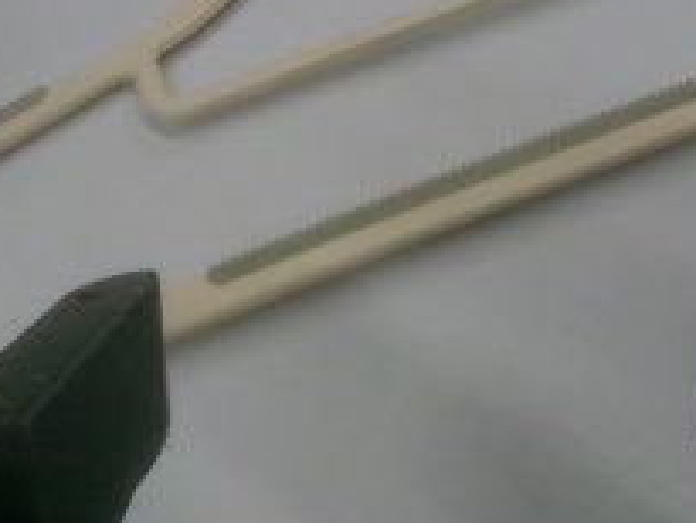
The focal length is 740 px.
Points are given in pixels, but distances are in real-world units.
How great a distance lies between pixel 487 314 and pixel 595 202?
1.43 inches

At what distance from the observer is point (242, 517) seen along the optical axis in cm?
14.2

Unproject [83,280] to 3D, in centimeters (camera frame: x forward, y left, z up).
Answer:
(17.1, 6.1, -0.4)

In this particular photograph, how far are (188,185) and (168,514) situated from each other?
0.076 m

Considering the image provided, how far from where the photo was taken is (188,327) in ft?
0.511

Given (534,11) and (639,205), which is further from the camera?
(534,11)

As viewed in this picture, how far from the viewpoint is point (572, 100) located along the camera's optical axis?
17.5 cm

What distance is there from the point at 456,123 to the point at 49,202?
0.331 ft

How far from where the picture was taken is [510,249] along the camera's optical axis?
160mm

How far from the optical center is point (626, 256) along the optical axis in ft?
0.508

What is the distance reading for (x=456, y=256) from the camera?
161mm

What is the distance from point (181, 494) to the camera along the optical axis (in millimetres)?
145

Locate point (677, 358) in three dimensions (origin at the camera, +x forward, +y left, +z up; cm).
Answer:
(14.4, -6.5, -1.9)

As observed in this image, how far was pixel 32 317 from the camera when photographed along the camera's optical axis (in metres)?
0.168

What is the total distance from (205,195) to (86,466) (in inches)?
4.31

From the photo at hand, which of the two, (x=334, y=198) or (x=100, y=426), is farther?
(x=334, y=198)

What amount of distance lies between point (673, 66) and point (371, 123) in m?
0.074

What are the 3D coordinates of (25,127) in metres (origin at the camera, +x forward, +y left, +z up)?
(0.191, 0.083, 0.034)

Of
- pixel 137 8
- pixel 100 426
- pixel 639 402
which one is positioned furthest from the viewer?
pixel 137 8

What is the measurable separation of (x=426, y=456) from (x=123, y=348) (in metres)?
0.076

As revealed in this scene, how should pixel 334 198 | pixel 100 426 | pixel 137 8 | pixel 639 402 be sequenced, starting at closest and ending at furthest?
1. pixel 100 426
2. pixel 639 402
3. pixel 334 198
4. pixel 137 8

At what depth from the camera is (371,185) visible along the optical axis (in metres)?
0.172

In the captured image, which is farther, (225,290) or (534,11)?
(534,11)
